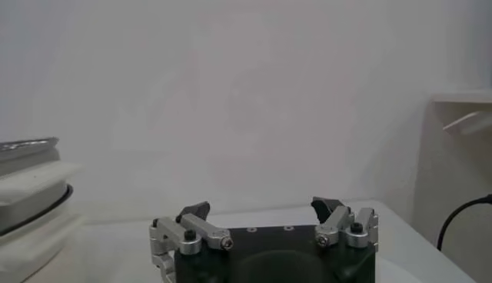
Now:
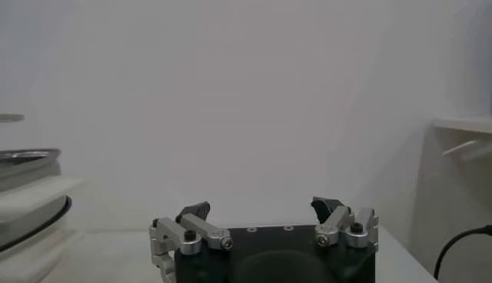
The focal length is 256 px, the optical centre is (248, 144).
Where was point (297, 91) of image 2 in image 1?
[295, 72]
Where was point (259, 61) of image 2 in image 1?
[254, 42]
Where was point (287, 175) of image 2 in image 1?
[288, 157]
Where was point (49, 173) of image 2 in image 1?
[48, 159]
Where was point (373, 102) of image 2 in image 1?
[372, 79]
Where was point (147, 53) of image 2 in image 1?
[140, 39]
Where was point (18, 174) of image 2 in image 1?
[15, 159]
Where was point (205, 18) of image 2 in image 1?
out of view
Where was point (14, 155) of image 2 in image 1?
[12, 147]
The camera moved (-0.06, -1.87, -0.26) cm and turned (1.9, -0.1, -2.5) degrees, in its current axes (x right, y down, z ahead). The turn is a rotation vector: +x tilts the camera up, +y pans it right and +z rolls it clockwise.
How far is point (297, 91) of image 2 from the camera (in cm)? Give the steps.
Match in image 1: (295, 72)
Lens distortion: small
Without the rotation = (295, 72) rotated by (-1.9, 0.1, 2.5) degrees = (298, 83)
Disparity in y = 83 - 91 = -8 px, too small to triangulate
Depth ≈ 55.3 cm
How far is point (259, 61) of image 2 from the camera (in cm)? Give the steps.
Match in image 1: (254, 42)
Lens distortion: small
Without the rotation = (254, 42) rotated by (-1.9, 0.1, 2.5) degrees = (259, 52)
Disparity in y = 52 - 61 = -9 px, too small to triangulate
Depth ≈ 53.9 cm
